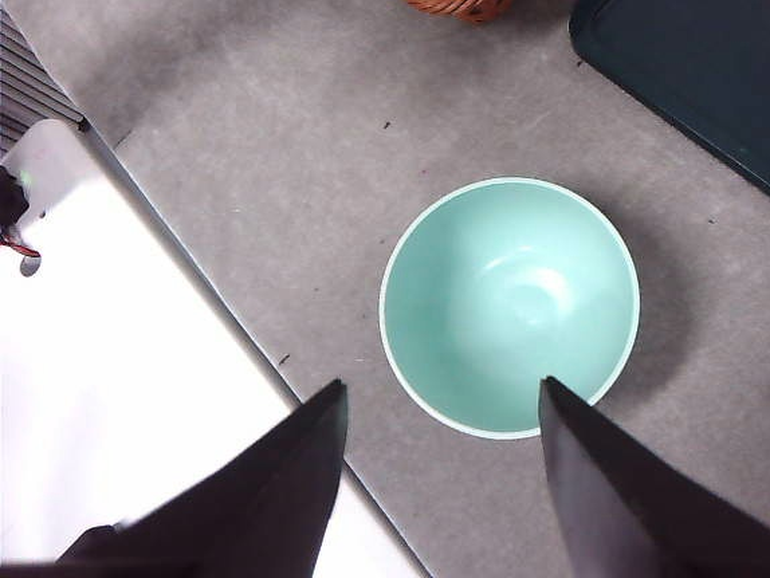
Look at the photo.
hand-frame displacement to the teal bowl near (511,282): 3.9 centimetres to the right, 6.3 centimetres down and 20.1 centimetres forward
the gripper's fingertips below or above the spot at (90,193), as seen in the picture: below
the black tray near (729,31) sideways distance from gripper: 15.5 centimetres to the right
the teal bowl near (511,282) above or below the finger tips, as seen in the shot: above
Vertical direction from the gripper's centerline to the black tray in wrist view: up
